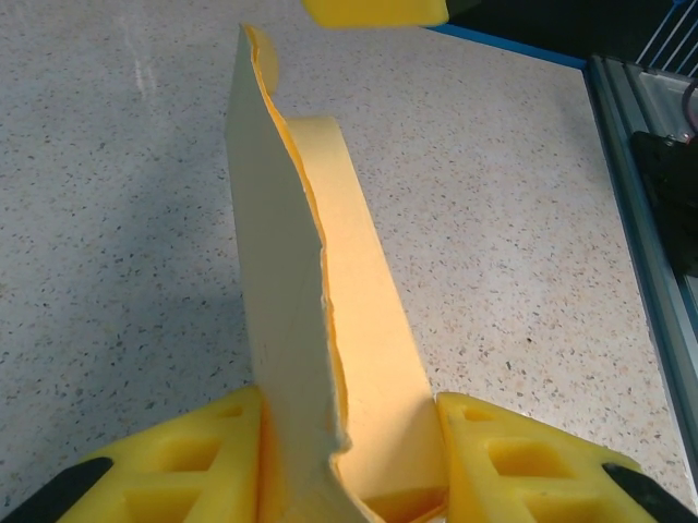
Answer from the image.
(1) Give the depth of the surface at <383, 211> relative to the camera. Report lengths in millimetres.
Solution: Its depth is about 321 mm.
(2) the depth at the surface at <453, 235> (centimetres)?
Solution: 31.5 cm.
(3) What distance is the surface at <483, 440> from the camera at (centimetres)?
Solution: Depth: 6.9 cm.
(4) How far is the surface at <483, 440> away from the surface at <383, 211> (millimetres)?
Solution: It's about 261 mm.
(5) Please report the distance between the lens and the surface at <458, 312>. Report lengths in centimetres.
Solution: Around 27.1 cm.
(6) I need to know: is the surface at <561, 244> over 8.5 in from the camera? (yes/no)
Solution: Yes
